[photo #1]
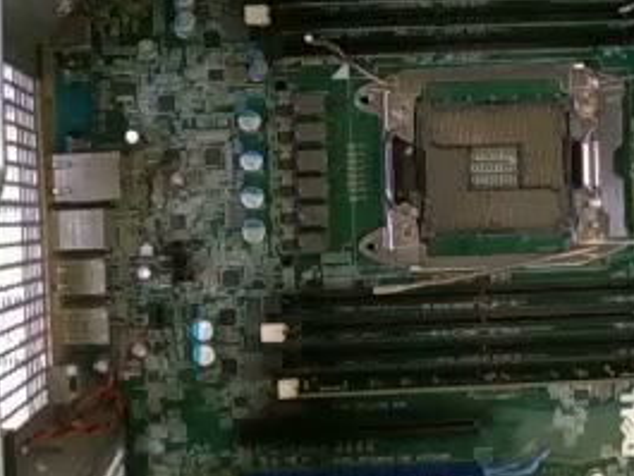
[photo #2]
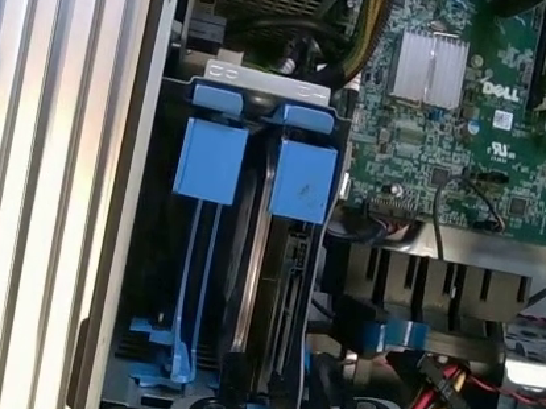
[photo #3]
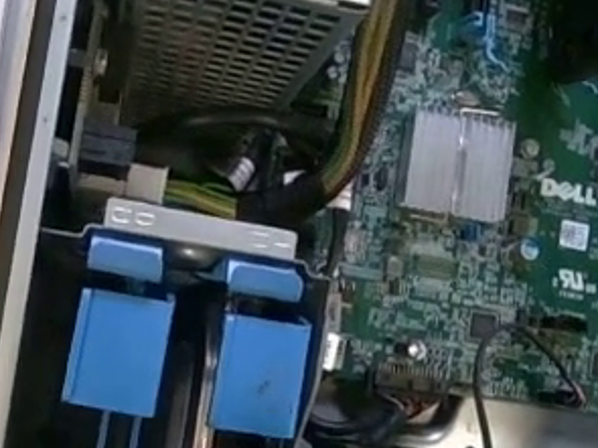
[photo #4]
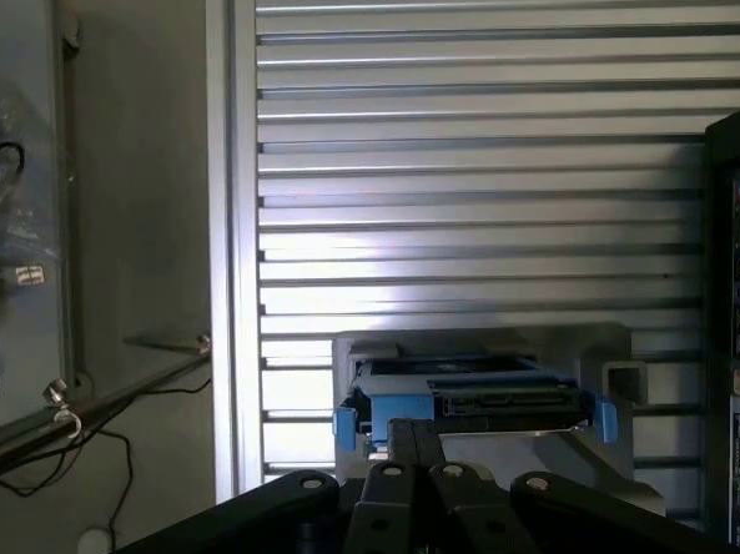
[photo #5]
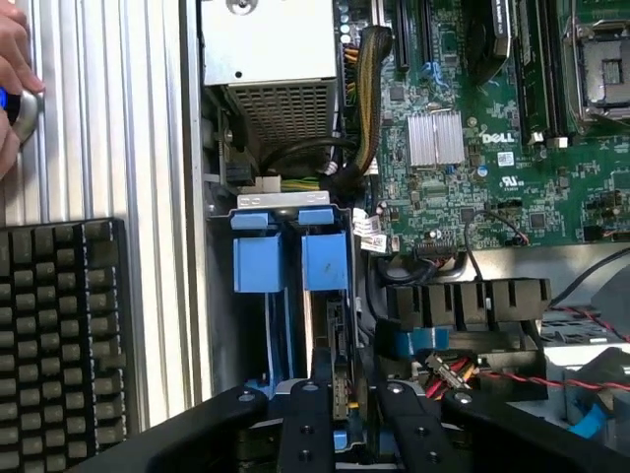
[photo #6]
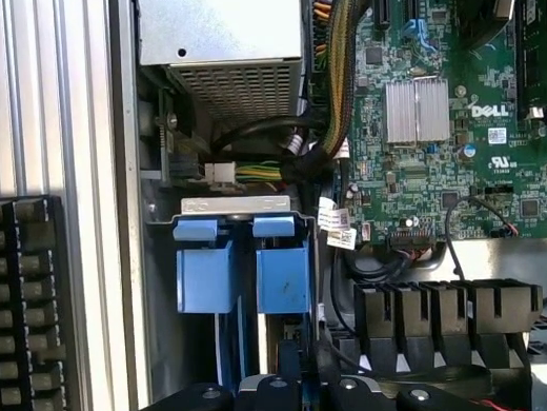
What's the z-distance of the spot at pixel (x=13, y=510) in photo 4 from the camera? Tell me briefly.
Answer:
Its depth is about 1240 mm.
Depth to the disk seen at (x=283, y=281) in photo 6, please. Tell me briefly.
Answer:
The camera is 168 mm from the disk seen at (x=283, y=281) in photo 6.
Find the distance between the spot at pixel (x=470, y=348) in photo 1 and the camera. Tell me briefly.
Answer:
Roughly 353 mm from the viewpoint.
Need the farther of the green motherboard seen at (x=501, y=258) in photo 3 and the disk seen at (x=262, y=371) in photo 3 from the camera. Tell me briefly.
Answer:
The green motherboard is the farther one.
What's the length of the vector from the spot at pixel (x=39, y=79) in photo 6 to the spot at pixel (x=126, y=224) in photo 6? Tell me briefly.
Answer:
About 138 mm apart.
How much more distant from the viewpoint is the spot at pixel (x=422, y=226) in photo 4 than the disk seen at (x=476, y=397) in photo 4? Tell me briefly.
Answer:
Close to 152 mm.
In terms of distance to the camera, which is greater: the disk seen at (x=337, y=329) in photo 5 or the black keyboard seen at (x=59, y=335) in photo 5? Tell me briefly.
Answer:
The black keyboard is more distant.
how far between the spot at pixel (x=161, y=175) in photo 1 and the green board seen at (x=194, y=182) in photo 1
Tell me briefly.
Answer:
roughly 13 mm
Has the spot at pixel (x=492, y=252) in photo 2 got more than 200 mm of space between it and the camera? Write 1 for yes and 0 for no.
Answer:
1
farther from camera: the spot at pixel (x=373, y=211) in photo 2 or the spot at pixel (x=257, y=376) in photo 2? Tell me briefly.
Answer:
The spot at pixel (x=373, y=211) in photo 2, it's more distant.
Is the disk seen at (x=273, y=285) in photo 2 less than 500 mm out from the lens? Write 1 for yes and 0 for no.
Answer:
1
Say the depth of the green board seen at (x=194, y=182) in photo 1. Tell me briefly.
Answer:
Close to 356 mm.
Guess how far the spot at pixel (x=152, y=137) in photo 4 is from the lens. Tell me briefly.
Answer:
Maybe 1212 mm.
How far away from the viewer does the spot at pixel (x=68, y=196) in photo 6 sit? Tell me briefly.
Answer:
The spot at pixel (x=68, y=196) in photo 6 sits about 336 mm away.
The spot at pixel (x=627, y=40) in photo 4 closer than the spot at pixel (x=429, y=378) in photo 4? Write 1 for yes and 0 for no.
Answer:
0
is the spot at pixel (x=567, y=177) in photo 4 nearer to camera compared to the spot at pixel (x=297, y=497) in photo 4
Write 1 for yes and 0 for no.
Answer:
0
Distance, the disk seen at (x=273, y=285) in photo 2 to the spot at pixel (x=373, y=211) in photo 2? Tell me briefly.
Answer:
~158 mm
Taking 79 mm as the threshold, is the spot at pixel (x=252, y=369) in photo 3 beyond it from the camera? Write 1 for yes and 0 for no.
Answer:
1
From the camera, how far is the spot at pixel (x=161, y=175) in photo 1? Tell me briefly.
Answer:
Its depth is about 355 mm.
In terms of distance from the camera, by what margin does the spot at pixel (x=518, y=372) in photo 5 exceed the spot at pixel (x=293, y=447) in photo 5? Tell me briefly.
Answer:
159 mm more distance.
